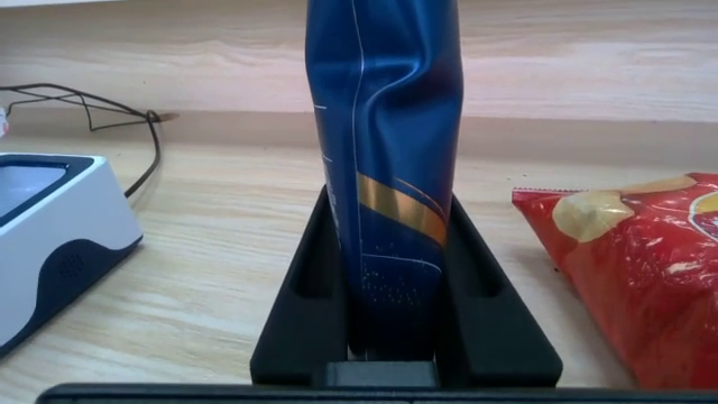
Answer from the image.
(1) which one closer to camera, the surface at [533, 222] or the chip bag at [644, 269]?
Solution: the chip bag at [644, 269]
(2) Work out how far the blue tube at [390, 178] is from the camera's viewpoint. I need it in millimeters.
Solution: 72mm
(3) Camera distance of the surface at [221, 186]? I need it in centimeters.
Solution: 34.3cm
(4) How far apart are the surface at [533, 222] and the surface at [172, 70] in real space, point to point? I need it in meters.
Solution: 0.557m
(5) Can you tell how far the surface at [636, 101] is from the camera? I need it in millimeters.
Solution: 410mm
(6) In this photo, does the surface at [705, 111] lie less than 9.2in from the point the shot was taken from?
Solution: no
